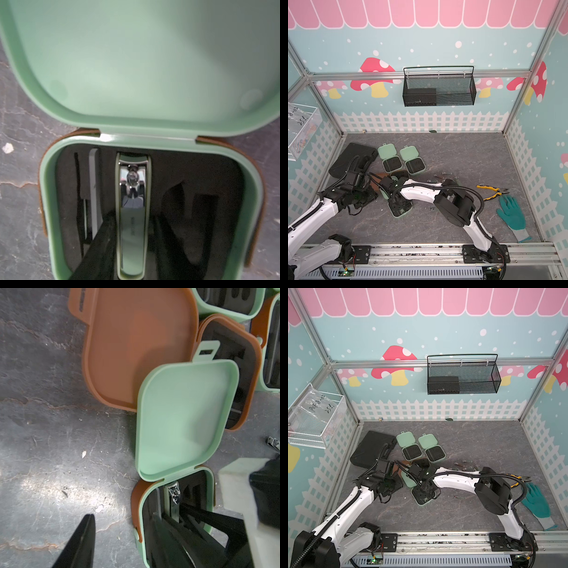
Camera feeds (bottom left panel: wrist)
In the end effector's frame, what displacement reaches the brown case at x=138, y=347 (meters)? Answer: right 0.014, up 0.085, forward 0.082
